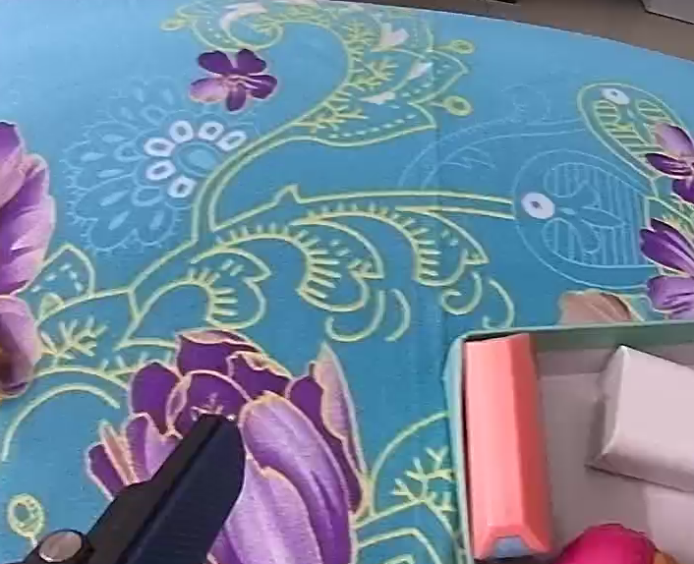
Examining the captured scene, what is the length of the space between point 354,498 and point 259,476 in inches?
1.26

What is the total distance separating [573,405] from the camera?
20.7 cm

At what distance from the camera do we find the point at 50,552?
0.074 meters

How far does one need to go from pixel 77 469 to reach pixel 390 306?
131mm

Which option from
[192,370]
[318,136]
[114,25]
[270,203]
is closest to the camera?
[192,370]

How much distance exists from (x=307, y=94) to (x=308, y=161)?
4.3 cm

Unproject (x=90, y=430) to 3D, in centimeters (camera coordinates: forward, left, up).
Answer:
(19.3, 9.1, -5.1)

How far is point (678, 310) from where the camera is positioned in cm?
23.5

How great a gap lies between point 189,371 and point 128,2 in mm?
244

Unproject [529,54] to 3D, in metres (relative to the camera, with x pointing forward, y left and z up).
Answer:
(0.317, -0.102, 0.131)

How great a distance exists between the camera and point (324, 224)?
24.5 centimetres

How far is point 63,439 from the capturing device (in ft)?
0.623

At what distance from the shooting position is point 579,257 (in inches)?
9.70

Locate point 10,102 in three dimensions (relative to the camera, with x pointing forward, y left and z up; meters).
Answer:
(0.274, 0.183, 0.089)

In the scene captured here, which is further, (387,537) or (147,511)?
(387,537)

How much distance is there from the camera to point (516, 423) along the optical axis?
16.3 cm

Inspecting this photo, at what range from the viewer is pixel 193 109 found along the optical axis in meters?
0.273

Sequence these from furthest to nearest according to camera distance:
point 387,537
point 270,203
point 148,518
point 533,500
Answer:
1. point 270,203
2. point 387,537
3. point 533,500
4. point 148,518

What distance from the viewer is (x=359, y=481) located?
0.192 m

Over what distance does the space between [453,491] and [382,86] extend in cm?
19.5

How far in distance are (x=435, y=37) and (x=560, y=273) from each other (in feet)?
0.526

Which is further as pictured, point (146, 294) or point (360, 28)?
point (360, 28)

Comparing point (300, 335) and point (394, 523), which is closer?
point (394, 523)
